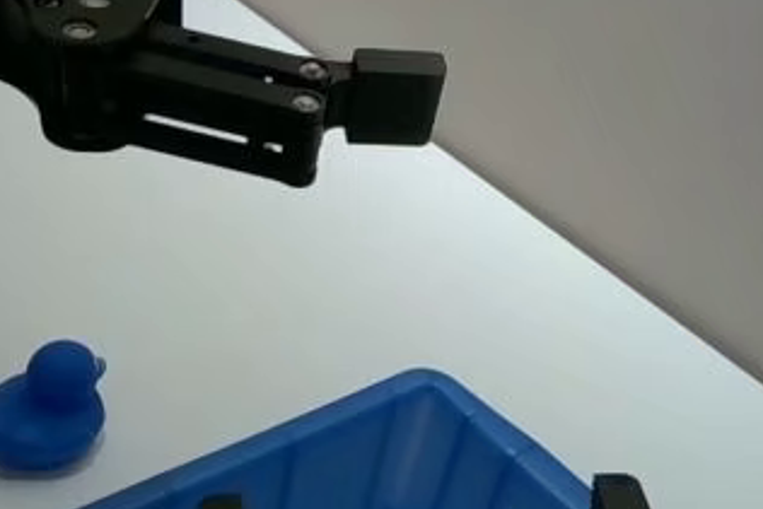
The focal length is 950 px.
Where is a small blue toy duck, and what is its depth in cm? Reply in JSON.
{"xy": [39, 420], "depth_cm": 37.1}
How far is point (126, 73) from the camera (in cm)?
17.4
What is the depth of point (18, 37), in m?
0.18
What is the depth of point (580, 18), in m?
0.58
